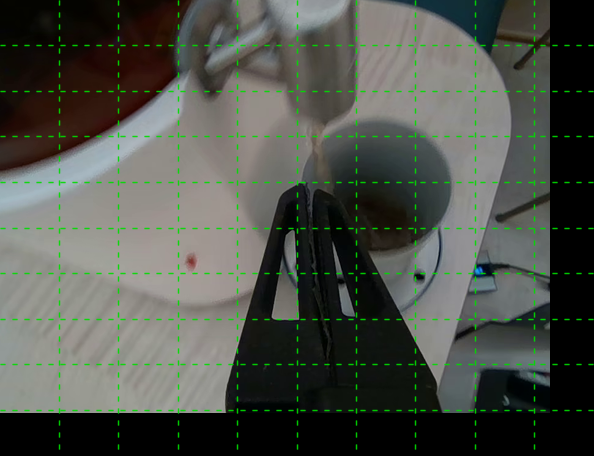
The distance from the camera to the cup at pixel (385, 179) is 26.8 centimeters.
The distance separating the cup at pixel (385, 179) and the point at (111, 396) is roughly 30.9 centimeters.
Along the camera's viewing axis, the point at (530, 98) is 117.6 centimeters out.
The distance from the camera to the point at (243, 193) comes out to 23.0 centimeters.
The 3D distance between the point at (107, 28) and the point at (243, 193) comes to 11.3 centimeters.
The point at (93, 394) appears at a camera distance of 36.1 centimeters.
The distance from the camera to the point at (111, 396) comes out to 35.7 centimeters.
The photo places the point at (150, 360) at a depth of 36.2 centimeters.
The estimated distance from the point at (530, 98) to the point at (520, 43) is 20.3 centimeters.
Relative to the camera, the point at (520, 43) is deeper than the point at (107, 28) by 110.8 centimeters.
